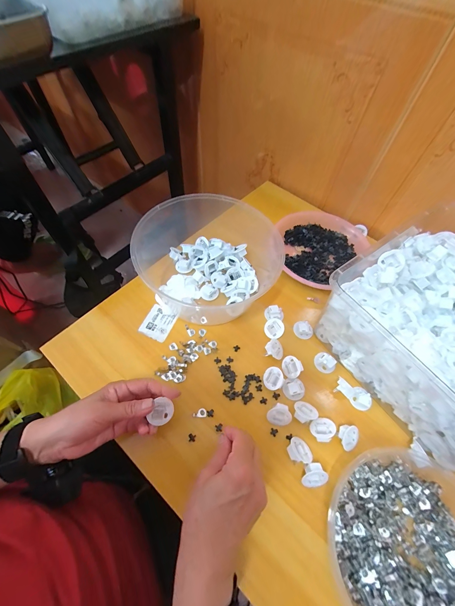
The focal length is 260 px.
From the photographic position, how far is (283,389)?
1.237 ft

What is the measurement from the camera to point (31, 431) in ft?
0.912

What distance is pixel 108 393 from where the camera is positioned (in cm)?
31.2

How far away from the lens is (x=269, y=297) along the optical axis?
0.473m

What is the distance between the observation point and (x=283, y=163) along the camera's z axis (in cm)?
60.3

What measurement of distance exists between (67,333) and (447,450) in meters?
0.548

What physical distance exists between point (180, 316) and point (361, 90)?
475 millimetres

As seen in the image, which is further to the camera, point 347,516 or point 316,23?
point 316,23

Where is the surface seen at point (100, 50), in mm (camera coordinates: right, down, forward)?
(-200, -396, 401)

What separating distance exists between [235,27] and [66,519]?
79.8 cm

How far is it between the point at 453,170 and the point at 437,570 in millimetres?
542

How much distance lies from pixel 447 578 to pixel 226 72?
876 mm

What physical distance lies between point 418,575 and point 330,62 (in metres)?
0.715

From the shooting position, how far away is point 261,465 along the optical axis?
0.327 meters

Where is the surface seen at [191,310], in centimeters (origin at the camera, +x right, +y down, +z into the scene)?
(-5.9, 1.2, 42.4)

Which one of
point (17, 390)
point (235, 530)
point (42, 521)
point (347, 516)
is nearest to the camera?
point (235, 530)

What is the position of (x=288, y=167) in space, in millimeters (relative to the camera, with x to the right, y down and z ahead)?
(144, -321, 602)

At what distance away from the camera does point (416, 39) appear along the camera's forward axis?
34.5 cm

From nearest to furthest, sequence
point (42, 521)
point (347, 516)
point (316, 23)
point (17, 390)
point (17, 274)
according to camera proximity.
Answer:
1. point (42, 521)
2. point (347, 516)
3. point (316, 23)
4. point (17, 390)
5. point (17, 274)

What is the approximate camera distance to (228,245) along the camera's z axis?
489 mm

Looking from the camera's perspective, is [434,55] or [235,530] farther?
[434,55]

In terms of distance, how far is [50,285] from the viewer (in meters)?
1.010
